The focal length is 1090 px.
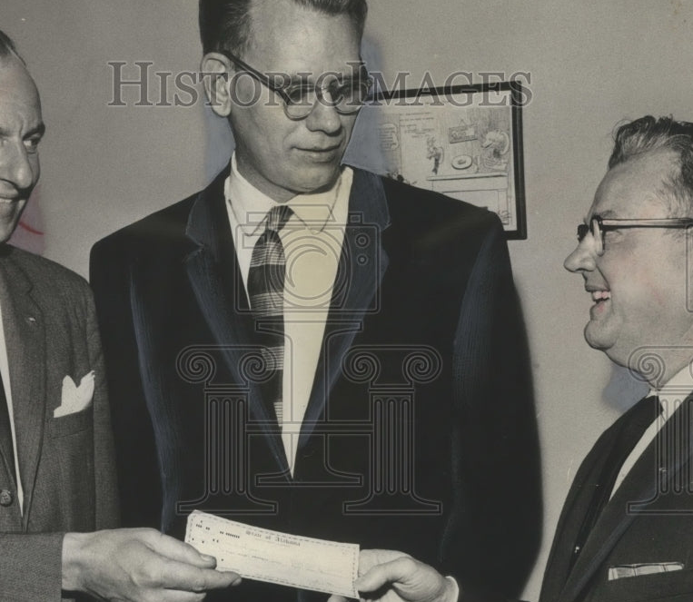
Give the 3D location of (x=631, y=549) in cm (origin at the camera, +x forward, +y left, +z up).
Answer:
(225, -58, -51)

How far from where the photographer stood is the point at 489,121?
2454 mm

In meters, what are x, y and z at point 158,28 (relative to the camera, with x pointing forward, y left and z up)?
(2.48, 0.43, 0.62)

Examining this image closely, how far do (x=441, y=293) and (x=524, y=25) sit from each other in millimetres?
635

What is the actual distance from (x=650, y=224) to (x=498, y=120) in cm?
41

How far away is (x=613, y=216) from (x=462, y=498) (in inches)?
27.4

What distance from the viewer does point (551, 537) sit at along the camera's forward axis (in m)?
2.41

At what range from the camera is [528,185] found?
245 cm

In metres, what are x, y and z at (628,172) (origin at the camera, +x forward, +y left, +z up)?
(2.40, -0.61, 0.28)

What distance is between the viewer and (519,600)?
2.40 metres

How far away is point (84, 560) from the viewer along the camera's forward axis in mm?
2286

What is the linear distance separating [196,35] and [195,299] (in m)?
0.60

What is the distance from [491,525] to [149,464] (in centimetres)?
77

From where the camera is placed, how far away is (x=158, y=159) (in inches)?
97.0

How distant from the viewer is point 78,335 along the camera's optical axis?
2421 mm

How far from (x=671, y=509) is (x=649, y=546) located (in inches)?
3.8

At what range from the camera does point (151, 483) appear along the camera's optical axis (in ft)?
7.86

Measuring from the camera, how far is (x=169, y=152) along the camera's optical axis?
8.09 ft
